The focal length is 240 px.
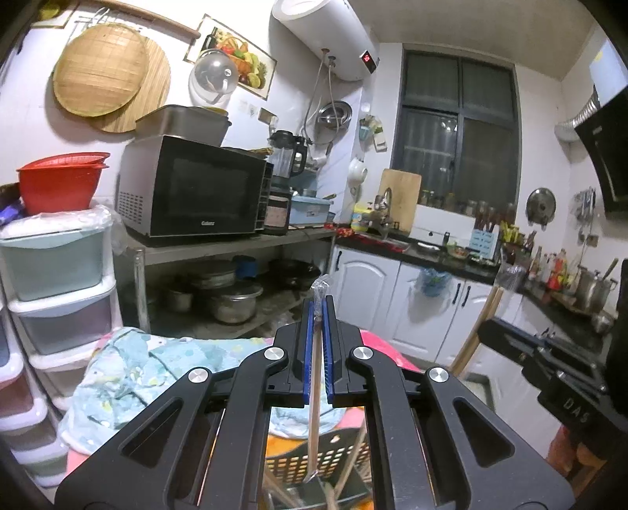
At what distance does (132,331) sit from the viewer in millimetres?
442

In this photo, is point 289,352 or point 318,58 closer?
point 289,352

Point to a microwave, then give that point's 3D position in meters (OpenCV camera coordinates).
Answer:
(192,188), at (-0.321, -0.164, 0.572)

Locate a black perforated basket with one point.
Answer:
(322,467)

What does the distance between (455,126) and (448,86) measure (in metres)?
0.43

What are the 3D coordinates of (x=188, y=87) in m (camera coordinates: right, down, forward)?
(-0.523, -0.681, 0.742)

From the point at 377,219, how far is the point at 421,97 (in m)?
1.28

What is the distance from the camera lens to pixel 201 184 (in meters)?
0.59

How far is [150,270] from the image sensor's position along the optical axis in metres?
0.81

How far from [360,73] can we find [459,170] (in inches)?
43.46

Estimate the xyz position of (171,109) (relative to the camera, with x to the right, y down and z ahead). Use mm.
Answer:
(-364, -360, 465)

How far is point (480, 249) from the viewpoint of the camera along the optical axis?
60.20 inches

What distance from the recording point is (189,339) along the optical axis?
0.45 m

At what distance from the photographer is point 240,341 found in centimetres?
58.4

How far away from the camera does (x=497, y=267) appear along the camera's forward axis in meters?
1.35

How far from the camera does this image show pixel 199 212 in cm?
61.4

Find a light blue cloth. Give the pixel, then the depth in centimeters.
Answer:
(130, 377), 30.2 centimeters

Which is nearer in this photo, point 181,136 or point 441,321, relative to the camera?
point 181,136

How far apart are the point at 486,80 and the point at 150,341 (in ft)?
9.32

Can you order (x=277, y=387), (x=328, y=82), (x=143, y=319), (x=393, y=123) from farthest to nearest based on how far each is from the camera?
(x=393, y=123)
(x=328, y=82)
(x=143, y=319)
(x=277, y=387)
